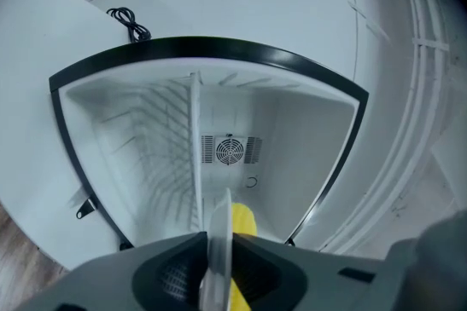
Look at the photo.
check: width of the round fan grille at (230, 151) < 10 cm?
Yes

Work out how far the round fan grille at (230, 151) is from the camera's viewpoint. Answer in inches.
14.7 in

